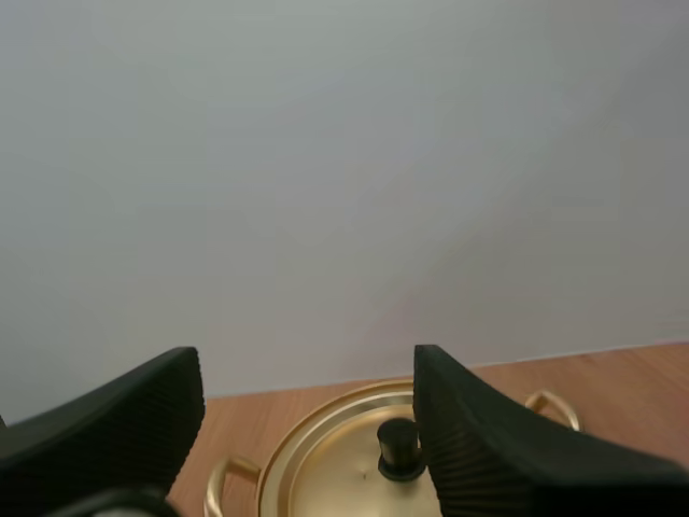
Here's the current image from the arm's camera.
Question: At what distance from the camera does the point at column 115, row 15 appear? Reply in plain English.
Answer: It's 13.5 inches away.

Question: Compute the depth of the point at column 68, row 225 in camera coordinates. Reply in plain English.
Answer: 15.8 inches from the camera.

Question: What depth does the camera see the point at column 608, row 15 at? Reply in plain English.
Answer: Somewhere near 13.2 inches.

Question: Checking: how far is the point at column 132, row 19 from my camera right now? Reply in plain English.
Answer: The camera is 13.5 inches from the point at column 132, row 19.

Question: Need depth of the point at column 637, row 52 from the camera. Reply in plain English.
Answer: Maybe 13.5 inches.

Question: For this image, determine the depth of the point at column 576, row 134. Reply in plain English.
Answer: I'd estimate 14.4 inches.

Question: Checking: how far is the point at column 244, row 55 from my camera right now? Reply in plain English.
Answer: 13.7 inches or so.

